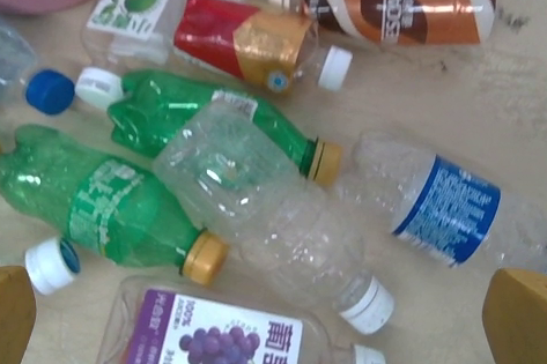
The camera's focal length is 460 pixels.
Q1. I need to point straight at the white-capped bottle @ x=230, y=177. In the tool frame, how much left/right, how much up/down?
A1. left: 1.6 centimeters and down: 6.4 centimeters

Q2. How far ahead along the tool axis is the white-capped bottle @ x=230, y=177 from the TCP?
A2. 13.9 centimeters

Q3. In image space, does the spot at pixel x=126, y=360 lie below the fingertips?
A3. yes

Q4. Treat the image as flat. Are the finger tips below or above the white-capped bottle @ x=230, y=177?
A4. below

